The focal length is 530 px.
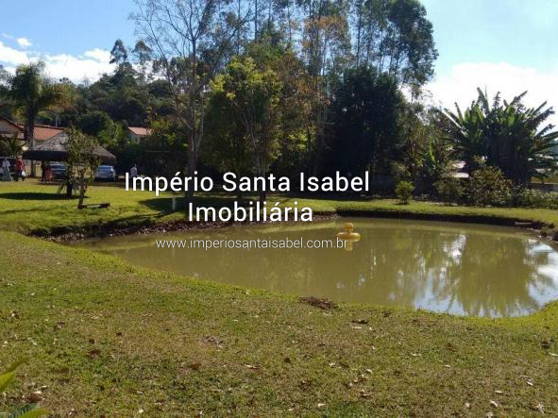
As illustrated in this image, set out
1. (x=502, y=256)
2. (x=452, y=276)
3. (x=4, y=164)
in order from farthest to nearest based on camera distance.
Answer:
(x=4, y=164) > (x=502, y=256) > (x=452, y=276)

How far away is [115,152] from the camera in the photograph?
139ft

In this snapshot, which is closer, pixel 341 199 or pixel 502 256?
pixel 502 256

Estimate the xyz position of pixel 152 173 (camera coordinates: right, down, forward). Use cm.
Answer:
(-1005, -285, 4151)

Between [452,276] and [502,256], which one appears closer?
[452,276]

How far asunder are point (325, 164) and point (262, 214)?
16.7m

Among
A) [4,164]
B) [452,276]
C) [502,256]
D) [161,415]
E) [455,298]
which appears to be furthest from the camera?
[4,164]

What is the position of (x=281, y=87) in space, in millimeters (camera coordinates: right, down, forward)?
(131, -6136, 26726)

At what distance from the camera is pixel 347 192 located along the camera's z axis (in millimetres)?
36371

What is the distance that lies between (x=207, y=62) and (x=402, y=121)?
1787 centimetres

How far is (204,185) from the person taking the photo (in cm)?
3617

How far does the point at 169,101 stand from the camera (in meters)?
30.4

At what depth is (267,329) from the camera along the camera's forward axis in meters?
6.82

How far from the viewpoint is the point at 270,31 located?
43065mm

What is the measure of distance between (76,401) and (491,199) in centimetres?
2934

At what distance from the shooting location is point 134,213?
19126mm

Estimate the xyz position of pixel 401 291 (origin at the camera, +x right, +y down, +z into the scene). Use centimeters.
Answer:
(266, 179, 1169)

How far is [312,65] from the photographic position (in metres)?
37.2

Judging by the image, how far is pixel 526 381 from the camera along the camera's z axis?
554cm

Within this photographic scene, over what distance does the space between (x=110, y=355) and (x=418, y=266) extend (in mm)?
11077

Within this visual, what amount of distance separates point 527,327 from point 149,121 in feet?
119

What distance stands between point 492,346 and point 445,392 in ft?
5.88

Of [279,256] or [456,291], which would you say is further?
[279,256]
